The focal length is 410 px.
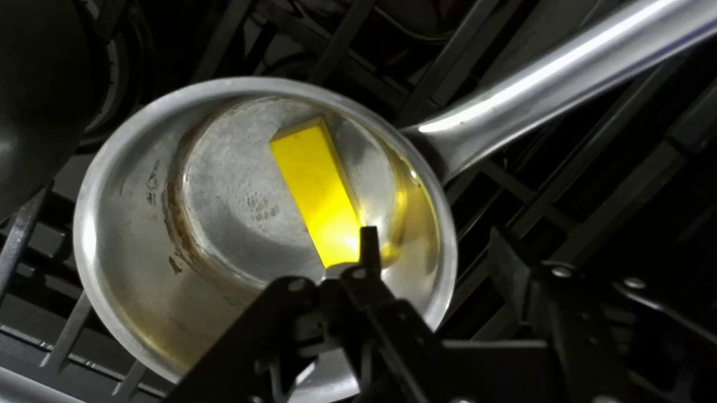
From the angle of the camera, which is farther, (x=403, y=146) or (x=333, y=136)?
(x=333, y=136)

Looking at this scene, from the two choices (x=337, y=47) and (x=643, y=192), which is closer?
(x=337, y=47)

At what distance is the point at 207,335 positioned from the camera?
212mm

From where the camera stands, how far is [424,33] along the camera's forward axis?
0.23 m

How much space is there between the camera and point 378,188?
22.4 cm

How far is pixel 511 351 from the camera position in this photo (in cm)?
9.4

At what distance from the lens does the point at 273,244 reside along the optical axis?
0.24 metres

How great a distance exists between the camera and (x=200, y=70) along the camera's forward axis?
215 mm

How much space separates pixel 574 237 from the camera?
26.5 centimetres

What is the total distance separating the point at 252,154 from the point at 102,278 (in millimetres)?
92

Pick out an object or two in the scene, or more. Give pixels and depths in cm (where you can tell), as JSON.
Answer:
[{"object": "yellow block", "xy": [317, 190], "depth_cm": 21.4}, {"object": "long handle", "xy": [559, 84]}]

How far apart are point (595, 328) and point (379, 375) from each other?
50 millimetres

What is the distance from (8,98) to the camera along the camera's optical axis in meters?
0.14

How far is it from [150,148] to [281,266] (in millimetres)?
99

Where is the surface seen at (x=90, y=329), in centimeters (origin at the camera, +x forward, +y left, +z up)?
(28.6, 18.9, -8.8)

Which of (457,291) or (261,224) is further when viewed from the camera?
(457,291)

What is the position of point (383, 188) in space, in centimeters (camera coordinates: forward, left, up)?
(22.4, -1.2, 0.8)

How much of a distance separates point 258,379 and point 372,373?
0.096 feet
